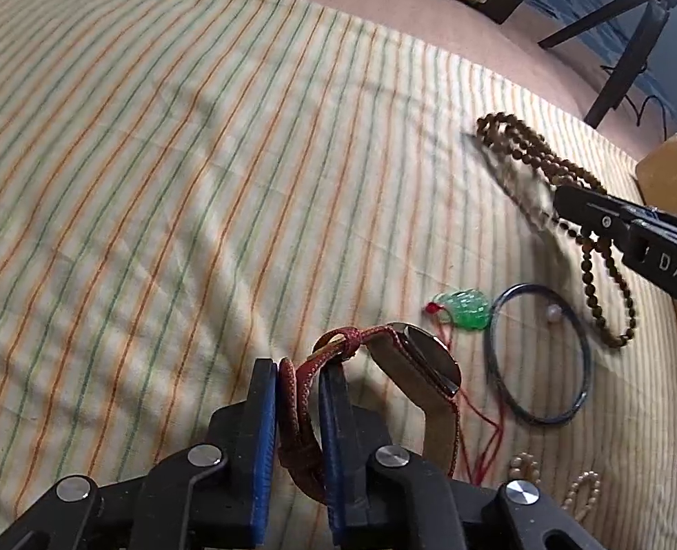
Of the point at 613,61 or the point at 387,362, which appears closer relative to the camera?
the point at 387,362

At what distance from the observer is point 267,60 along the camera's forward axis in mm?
199

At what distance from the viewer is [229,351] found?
13.4 cm

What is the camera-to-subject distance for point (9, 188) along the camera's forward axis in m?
0.125

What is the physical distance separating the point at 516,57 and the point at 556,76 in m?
0.059

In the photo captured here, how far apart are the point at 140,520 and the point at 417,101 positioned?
0.236 m

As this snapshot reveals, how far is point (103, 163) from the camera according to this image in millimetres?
143

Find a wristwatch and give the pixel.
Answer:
[422,366]

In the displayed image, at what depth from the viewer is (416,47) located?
0.845 ft

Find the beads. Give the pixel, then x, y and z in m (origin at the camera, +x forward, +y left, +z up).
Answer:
[515, 145], at (0.235, -0.109, 0.077)

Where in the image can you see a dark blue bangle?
[539, 355]

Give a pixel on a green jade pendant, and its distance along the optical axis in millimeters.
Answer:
(467, 309), 175 millimeters

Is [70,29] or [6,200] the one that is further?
[70,29]

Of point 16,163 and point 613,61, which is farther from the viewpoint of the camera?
point 613,61

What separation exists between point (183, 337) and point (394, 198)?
0.362ft

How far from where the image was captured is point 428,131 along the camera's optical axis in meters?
0.221

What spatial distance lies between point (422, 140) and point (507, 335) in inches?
4.29

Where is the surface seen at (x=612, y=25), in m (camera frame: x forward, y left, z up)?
(0.816, -0.758, 0.653)

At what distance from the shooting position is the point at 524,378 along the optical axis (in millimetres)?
174

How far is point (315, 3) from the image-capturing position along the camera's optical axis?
237 millimetres

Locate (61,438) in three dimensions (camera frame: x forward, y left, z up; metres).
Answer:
(0.103, 0.084, -0.051)
